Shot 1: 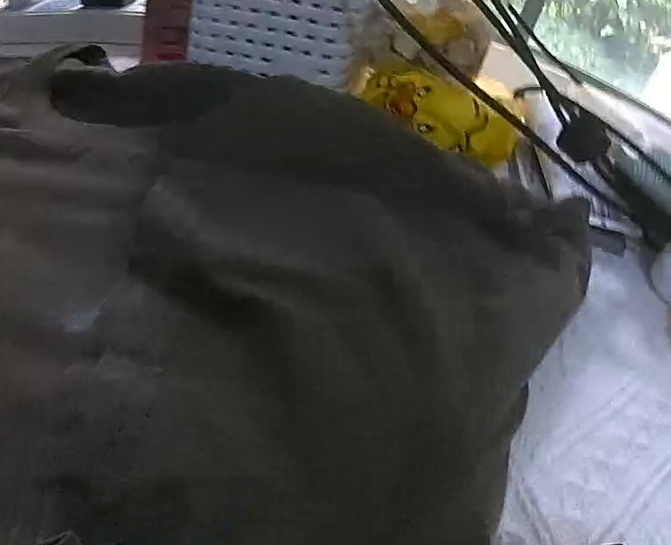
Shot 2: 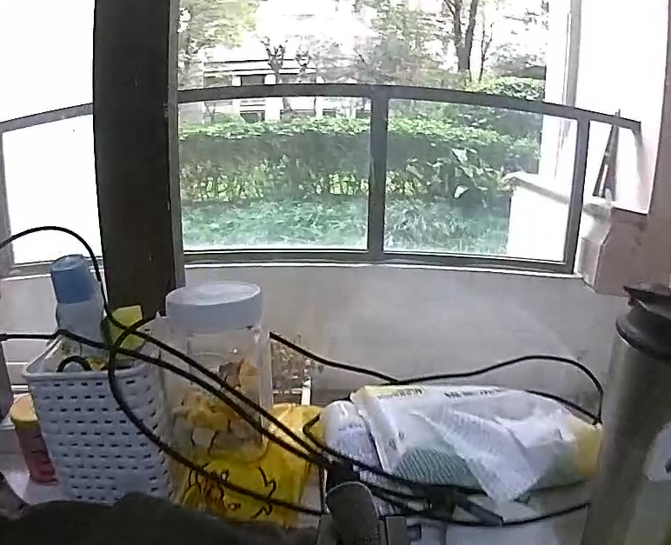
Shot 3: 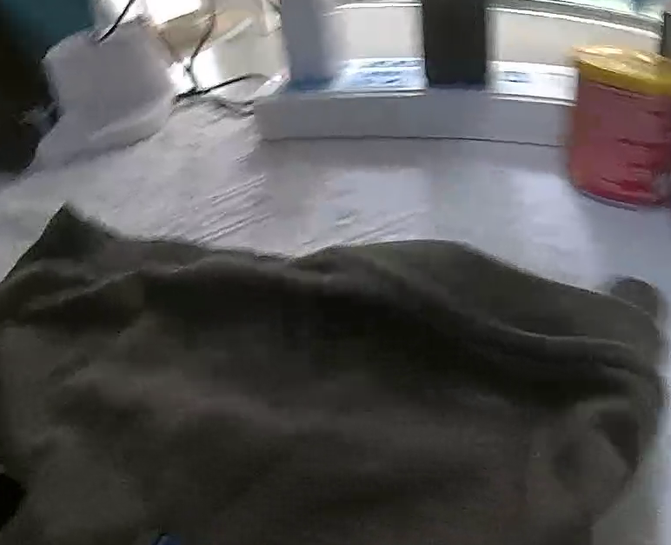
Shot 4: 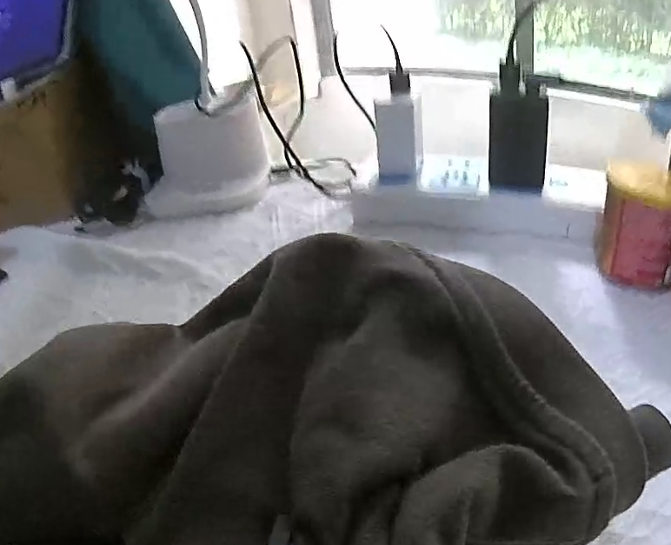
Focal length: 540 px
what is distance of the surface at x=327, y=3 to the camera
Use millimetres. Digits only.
1862
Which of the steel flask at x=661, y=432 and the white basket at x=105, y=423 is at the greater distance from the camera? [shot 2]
white basket
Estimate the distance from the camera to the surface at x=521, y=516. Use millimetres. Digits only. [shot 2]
277
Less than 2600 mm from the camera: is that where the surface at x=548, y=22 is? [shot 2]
yes
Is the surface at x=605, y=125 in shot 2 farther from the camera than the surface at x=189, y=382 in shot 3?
yes
